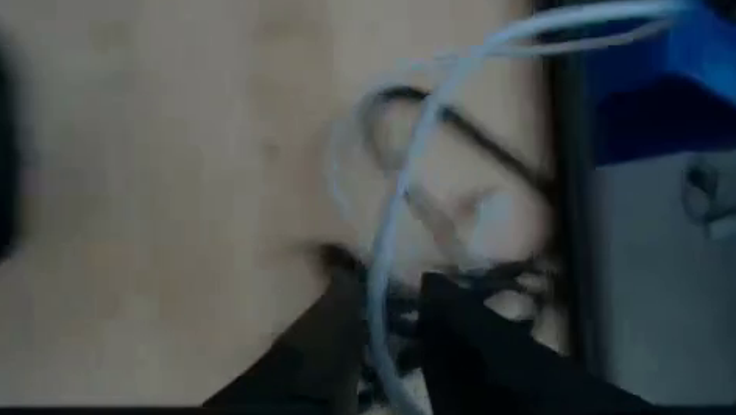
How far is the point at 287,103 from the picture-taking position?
0.21 metres

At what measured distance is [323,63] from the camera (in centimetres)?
21.4

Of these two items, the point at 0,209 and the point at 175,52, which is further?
the point at 175,52

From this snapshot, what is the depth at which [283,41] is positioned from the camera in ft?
0.67

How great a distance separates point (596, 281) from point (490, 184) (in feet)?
0.27

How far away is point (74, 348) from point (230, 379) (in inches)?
2.27

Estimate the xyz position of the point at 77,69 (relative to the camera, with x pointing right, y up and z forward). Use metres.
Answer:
(-0.101, 0.048, 0.166)

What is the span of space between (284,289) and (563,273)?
0.521ft

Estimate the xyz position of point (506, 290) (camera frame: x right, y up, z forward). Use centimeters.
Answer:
(6.6, -4.0, 24.7)

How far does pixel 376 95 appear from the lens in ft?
0.75

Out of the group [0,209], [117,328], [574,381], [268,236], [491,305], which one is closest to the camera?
[574,381]

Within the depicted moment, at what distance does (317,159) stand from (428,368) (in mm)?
134

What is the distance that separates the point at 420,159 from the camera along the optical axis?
0.785ft

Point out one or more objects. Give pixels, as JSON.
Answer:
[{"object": "cable", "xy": [381, 287]}]

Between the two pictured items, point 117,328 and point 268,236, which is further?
point 268,236

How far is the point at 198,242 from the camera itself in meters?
0.19

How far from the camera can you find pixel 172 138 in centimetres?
18.3

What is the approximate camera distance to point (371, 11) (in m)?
0.23
